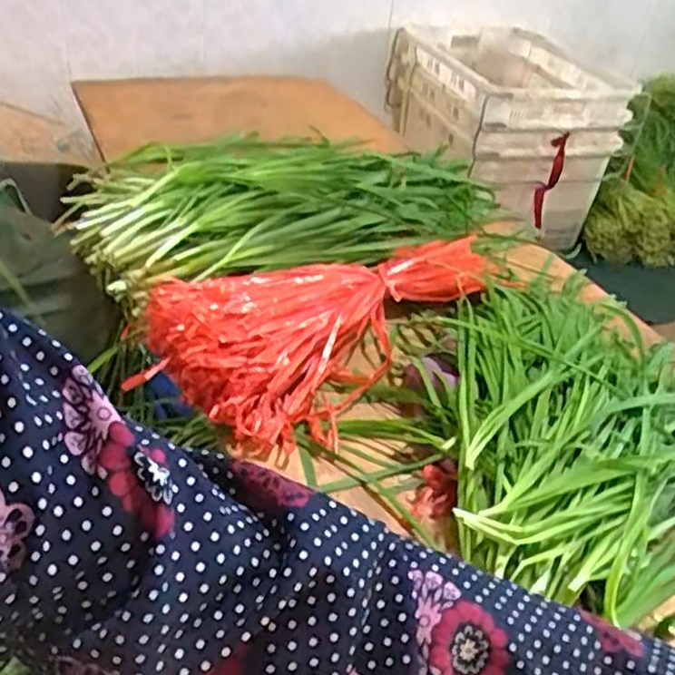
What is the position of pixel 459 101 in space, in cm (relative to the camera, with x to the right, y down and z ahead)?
(30.7, -59.5, 177.0)

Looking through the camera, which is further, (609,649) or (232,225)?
(232,225)

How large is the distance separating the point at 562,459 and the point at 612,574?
7.7 cm

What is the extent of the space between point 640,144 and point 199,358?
1861mm

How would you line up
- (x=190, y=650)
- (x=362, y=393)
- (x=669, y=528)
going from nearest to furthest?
(x=190, y=650)
(x=669, y=528)
(x=362, y=393)

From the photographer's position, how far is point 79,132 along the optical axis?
1.614m

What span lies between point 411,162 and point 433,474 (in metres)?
0.462

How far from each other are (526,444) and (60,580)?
343mm

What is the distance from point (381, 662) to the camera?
10.59 inches

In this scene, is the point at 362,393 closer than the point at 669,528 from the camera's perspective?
No

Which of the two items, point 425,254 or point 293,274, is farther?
point 425,254

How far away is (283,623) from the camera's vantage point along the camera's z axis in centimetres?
24.6

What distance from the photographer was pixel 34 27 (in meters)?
1.889

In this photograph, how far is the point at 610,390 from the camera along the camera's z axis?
52.4cm

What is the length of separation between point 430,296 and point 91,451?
489 millimetres

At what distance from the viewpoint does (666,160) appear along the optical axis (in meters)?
2.119

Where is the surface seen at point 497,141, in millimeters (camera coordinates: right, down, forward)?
(393, -482, 1725)

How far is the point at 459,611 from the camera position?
284mm

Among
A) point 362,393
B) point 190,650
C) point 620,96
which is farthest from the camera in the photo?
point 620,96

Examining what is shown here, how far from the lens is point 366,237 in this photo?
0.733 m

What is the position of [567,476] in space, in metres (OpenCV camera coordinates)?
(0.150, 0.091, 0.457)

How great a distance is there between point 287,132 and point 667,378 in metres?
0.680

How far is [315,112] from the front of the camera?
114.8cm
